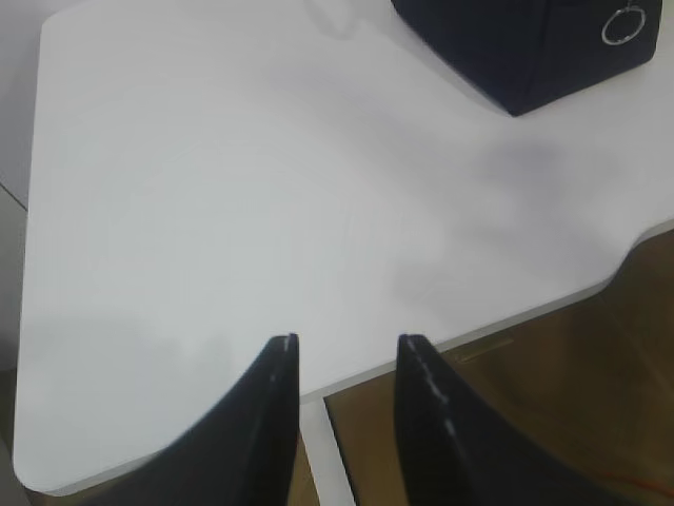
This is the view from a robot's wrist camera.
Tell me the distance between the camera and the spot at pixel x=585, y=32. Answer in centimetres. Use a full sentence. The depth at the spot at pixel x=585, y=32 is 38.2 cm.
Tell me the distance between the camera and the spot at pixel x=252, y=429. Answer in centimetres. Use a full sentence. The depth at the spot at pixel x=252, y=429 is 7.9 cm.
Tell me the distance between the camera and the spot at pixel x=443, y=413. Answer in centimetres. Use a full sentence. The depth at the spot at pixel x=443, y=413 is 8.3 cm.
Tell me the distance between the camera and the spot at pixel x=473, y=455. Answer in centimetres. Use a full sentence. The depth at the spot at pixel x=473, y=455 is 7.2 cm.
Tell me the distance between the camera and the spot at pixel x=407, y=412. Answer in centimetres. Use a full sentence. The depth at the spot at pixel x=407, y=412 is 10.2 cm.
